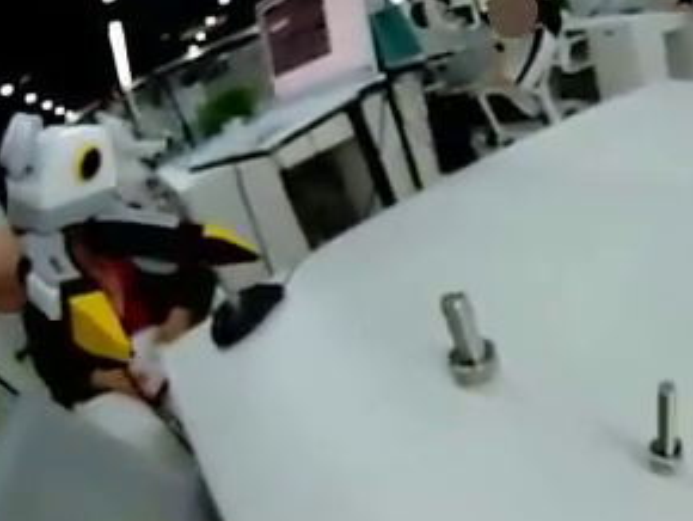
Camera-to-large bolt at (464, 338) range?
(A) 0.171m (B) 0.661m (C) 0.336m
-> (C) 0.336m
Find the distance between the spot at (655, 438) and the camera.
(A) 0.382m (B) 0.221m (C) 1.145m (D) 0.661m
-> (B) 0.221m
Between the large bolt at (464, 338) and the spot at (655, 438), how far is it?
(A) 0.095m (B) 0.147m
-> (B) 0.147m
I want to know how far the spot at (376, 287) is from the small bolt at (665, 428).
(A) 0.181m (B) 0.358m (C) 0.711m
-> (B) 0.358m
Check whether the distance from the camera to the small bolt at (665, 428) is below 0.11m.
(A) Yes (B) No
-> (B) No
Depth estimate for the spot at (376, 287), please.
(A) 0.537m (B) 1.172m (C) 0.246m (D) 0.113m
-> (A) 0.537m
